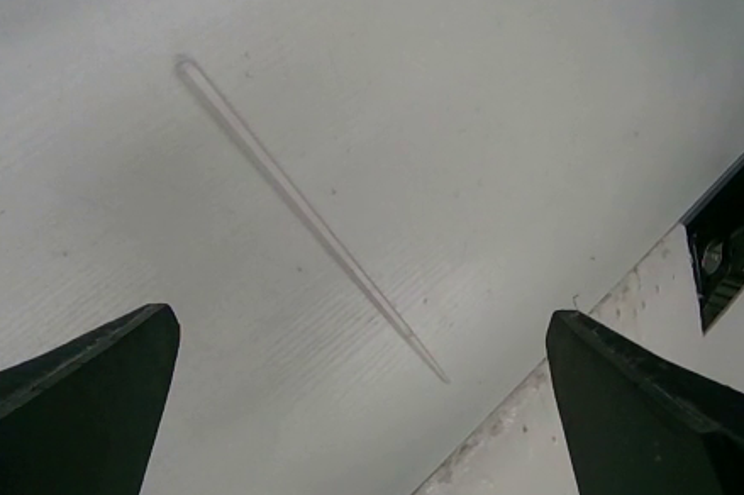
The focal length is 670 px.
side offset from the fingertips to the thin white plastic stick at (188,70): 73 millimeters to the left
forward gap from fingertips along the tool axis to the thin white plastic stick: 134 millimeters
